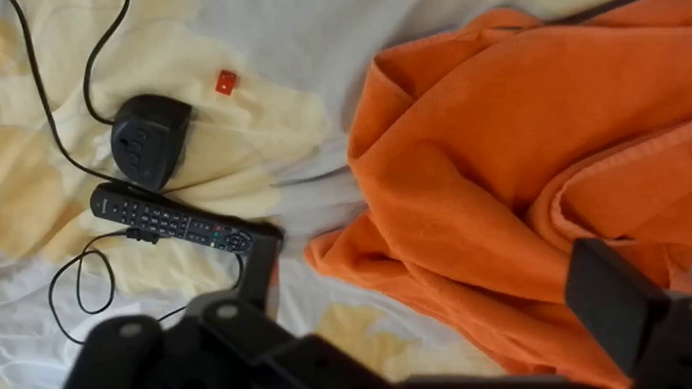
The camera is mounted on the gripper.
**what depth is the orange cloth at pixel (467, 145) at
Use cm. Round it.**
Roughly 47 cm from the viewpoint.

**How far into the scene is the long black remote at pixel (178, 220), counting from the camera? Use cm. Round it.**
Approximately 58 cm.

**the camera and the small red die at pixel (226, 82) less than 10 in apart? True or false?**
false

